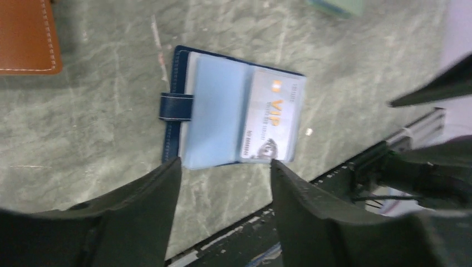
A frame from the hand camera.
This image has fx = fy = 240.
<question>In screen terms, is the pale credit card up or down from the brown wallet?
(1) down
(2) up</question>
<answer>1</answer>
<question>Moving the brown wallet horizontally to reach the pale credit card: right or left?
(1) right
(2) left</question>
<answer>1</answer>
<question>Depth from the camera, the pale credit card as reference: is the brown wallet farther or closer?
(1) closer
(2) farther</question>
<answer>1</answer>
